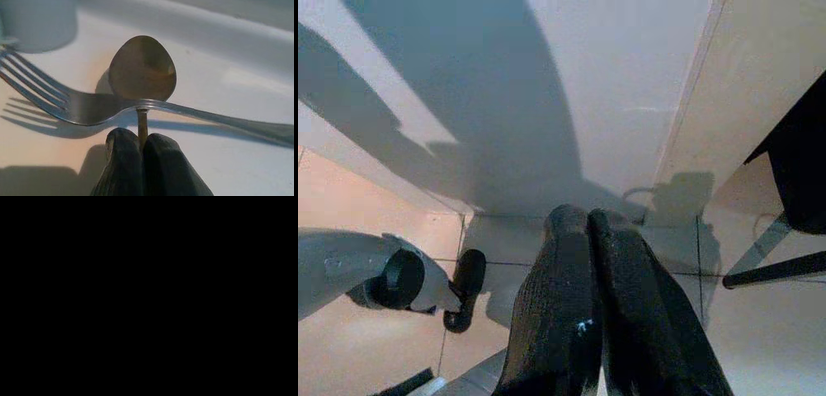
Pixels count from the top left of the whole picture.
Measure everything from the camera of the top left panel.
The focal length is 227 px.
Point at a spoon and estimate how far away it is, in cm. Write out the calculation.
Location: (142, 69)
Opposite edges: (109, 66), (175, 69)
Size in the image = √((175 − 109)² + (69 − 66)²) = 66 px
Actual size ≈ 4.2 cm
Depth = focal length × actual size ÷ size in the image = 227 × 4.2 ÷ 66 = 14.4 cm
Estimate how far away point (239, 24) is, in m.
0.188
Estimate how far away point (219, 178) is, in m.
0.124
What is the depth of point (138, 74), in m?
0.140
